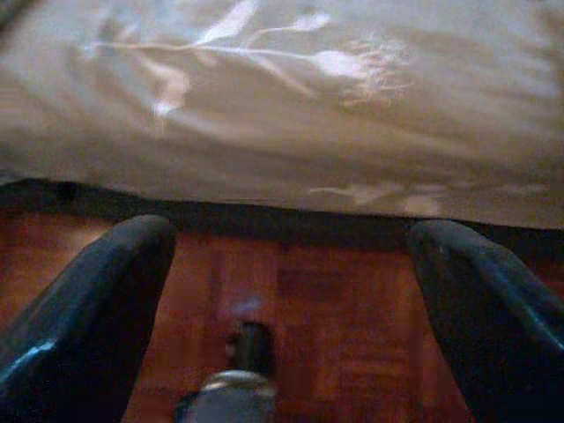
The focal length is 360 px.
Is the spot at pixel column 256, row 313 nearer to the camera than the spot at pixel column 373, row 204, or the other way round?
The spot at pixel column 373, row 204 is the nearer one.

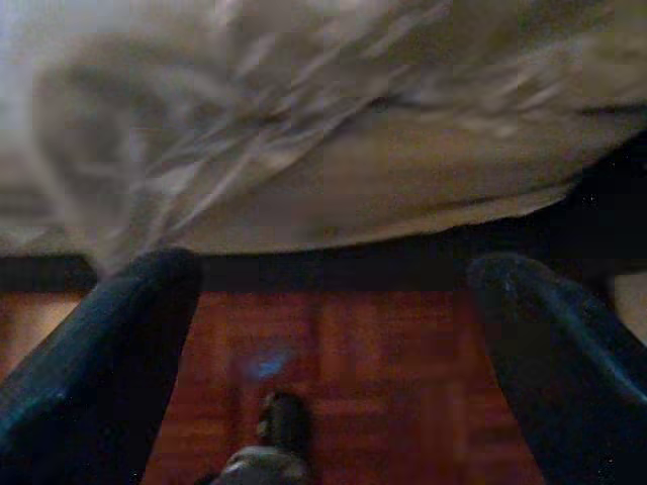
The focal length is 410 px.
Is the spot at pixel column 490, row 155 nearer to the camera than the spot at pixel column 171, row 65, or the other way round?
The spot at pixel column 171, row 65 is the nearer one.

